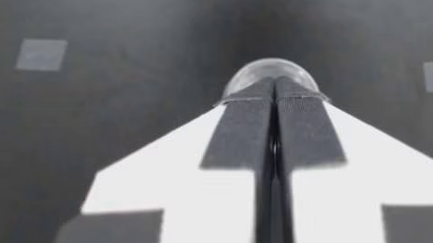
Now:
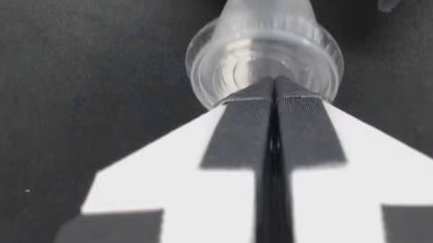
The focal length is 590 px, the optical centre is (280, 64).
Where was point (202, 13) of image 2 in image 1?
[224, 77]
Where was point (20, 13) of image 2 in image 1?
[104, 74]
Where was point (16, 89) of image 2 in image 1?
[101, 122]
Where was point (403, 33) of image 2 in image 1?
[356, 94]
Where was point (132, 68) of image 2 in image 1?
[177, 111]
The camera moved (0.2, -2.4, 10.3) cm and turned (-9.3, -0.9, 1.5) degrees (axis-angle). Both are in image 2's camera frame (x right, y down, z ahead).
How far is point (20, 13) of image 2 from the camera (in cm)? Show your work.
Match in image 1: (104, 74)
Lens distortion: small
Corrected for the turn = (104, 74) rotated by (9.3, 0.9, -1.5) degrees = (111, -18)
Shift in x = 111 - 20 = 91 px
Pixels from centre = 111 - 280 = -169 px
Depth = (focal length * move right - pixels from centre * move ahead) / shift = (590 * 0.2 - (-169) * 10.3) / 91 = (118 - (-1740.7)) / 91 = 1858.7 / 91 = 20.4 cm
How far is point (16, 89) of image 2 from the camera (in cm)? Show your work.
Match in image 1: (101, 122)
Lens distortion: small
Corrected for the turn = (101, 122) rotated by (9.3, 0.9, -1.5) degrees = (112, 30)
Shift in x = 112 - 16 = 96 px
Pixels from centre = 112 - 280 = -168 px
Depth = (focal length * move right - pixels from centre * move ahead) / shift = (590 * 0.2 - (-168) * 10.3) / 96 = (118 - (-1730.4)) / 96 = 1848.4 / 96 = 19.3 cm
